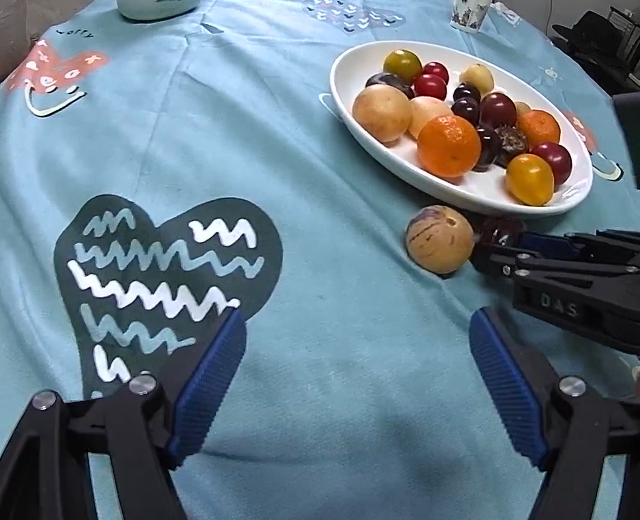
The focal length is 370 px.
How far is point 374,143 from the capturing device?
23.3 cm

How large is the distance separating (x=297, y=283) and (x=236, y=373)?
0.06 meters

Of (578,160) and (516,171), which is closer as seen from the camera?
(516,171)

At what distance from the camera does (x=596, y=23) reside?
85.7 centimetres

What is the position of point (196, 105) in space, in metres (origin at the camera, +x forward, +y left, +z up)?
(0.288, 0.109, 0.129)

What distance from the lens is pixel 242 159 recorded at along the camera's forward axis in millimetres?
258

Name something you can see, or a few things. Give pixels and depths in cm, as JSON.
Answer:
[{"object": "paper cup", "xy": [473, 6], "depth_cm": 47.3}, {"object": "desk", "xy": [296, 168], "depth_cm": 25.8}]

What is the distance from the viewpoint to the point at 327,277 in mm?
211

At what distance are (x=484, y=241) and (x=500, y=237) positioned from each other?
0.038 ft

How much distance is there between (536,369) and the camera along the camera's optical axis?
0.265 ft

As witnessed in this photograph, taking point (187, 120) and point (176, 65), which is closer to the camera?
point (187, 120)

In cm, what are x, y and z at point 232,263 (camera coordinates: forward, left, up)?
(20.8, 5.0, -0.3)

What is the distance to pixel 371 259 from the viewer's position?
22.2 cm

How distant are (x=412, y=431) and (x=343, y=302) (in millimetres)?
79

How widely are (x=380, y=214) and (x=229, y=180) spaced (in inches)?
4.13

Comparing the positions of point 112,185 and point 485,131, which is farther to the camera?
point 485,131

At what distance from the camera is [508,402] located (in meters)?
0.08

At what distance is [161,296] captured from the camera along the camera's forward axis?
0.625 feet
